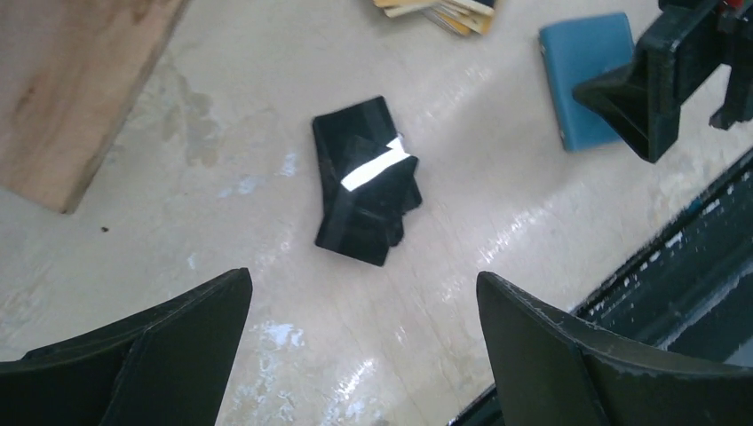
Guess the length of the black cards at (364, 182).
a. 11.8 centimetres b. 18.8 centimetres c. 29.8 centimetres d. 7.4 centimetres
a. 11.8 centimetres
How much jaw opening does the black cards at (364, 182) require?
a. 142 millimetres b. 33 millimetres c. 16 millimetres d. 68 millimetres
d. 68 millimetres
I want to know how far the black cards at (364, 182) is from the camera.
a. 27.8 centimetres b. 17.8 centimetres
a. 27.8 centimetres
